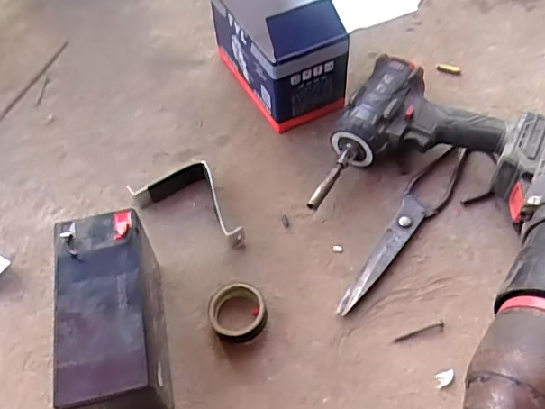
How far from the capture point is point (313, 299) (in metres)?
0.493

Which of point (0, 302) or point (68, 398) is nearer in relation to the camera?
point (68, 398)

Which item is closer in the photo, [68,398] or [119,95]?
[68,398]

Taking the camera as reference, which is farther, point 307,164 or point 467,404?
point 307,164

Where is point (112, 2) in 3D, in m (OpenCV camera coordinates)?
(-0.202, -0.256, 0.709)

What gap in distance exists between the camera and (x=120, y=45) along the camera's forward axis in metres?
0.677

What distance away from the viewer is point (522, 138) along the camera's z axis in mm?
491

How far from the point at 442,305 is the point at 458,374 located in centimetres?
6.2

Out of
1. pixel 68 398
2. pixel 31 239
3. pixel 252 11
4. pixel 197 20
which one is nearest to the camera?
pixel 68 398

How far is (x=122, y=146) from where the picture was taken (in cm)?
59.0

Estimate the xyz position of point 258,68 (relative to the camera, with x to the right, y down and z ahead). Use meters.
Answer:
(-0.014, -0.137, 0.555)

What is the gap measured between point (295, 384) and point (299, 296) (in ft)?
0.257

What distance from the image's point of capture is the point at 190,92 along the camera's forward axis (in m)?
0.625

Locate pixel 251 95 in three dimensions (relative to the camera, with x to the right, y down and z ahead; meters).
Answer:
(-0.022, -0.122, 0.610)

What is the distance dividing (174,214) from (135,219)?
0.109 metres

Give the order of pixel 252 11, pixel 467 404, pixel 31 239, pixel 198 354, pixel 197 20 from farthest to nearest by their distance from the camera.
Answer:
1. pixel 197 20
2. pixel 252 11
3. pixel 31 239
4. pixel 198 354
5. pixel 467 404

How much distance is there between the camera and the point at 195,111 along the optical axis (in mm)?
602

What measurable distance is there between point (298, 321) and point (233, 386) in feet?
0.258

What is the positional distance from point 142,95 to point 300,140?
0.611 ft

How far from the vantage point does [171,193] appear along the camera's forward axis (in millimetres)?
547

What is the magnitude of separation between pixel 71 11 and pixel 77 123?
19.2 cm

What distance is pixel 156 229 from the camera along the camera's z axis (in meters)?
0.535

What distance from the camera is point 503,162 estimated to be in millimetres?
489
